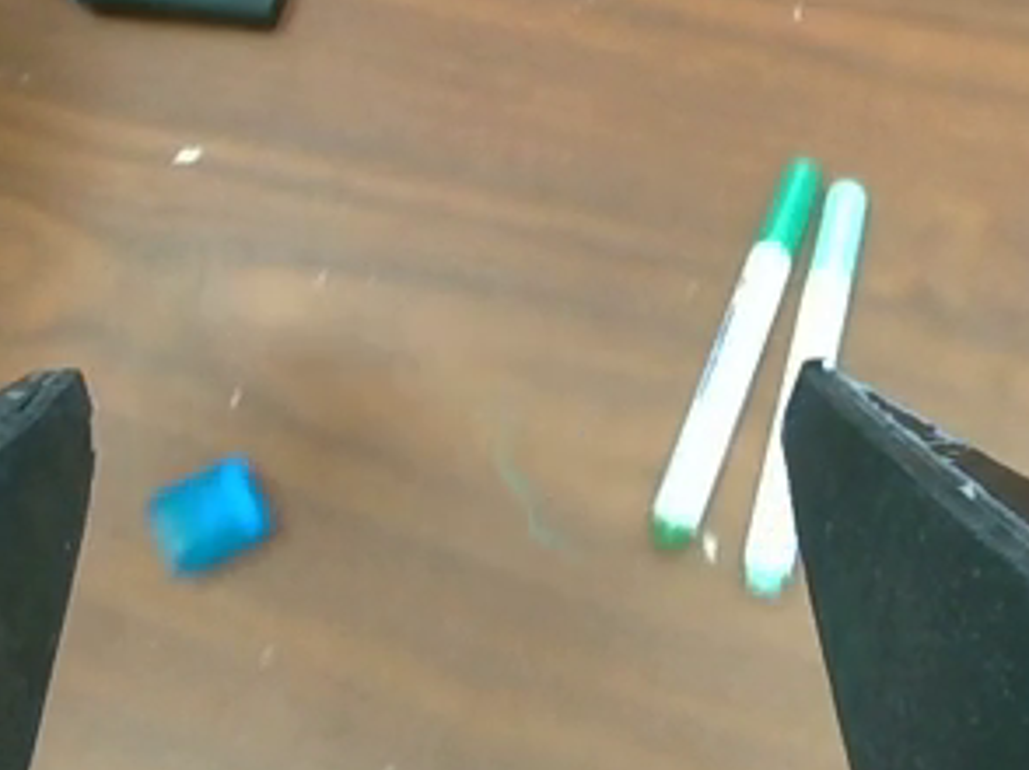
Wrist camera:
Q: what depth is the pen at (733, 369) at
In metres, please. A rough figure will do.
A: 0.40 metres
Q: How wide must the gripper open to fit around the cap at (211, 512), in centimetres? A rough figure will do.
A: 3 centimetres
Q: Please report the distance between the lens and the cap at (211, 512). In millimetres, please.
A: 405 millimetres
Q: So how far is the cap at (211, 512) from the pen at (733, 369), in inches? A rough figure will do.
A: 6 inches
